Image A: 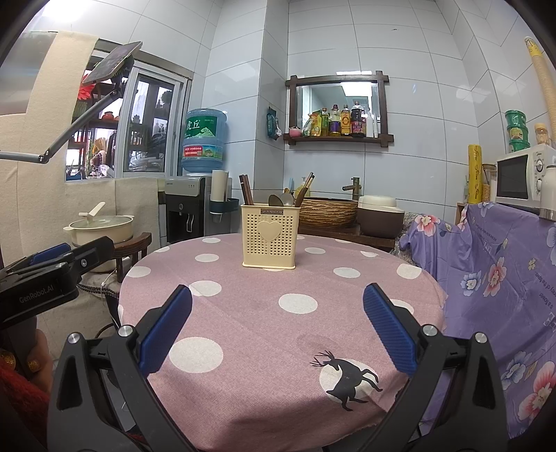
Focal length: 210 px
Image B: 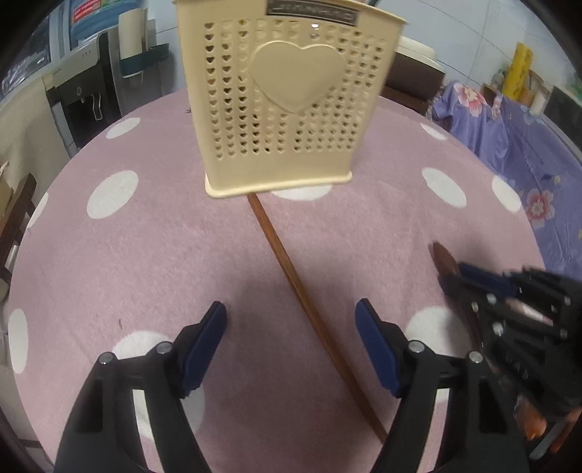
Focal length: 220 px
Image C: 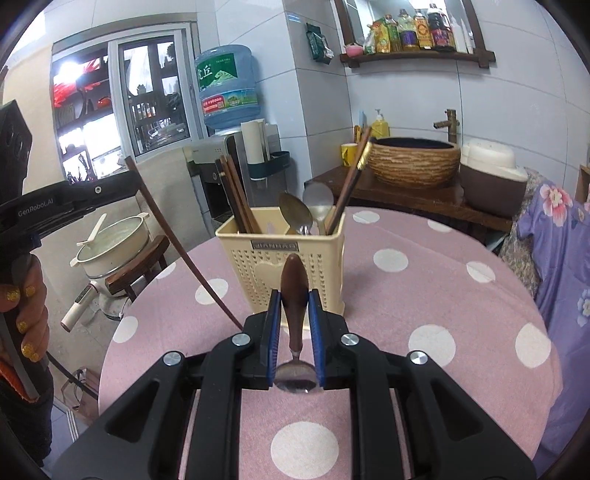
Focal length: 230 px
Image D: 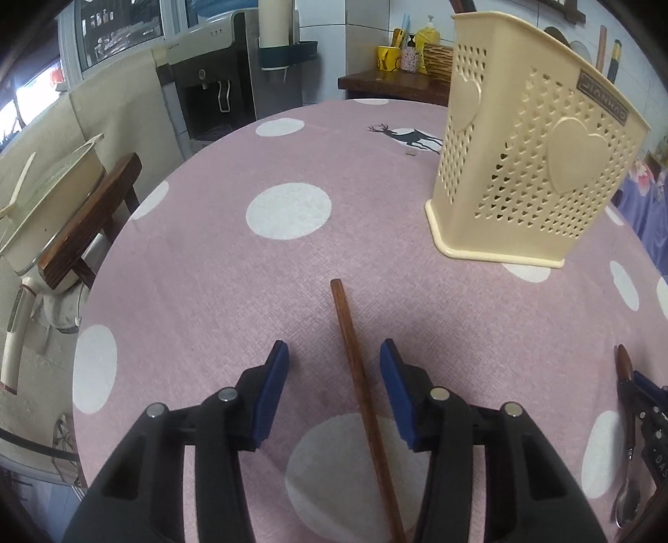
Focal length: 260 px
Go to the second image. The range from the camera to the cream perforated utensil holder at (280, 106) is 12.0 cm.
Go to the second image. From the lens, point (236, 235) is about 15.3 cm away.
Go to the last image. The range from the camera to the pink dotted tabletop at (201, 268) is 16.1 cm.
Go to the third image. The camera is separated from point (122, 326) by 32.8 cm.
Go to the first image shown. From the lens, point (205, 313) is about 30.9 cm away.
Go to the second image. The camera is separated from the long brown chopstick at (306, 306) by 12.7 cm.
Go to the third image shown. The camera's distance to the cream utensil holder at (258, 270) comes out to 25.8 cm.
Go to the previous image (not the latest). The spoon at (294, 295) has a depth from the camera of 12.0 cm.
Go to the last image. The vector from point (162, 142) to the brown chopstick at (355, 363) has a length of 92.2 cm.
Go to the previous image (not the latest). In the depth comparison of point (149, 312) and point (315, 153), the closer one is point (149, 312).
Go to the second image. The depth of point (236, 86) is 10.1 cm.
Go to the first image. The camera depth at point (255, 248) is 51.9 cm.
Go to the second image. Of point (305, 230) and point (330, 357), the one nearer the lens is point (330, 357).
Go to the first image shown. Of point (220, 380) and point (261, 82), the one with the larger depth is point (261, 82).
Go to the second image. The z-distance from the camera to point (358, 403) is 9.7 cm.
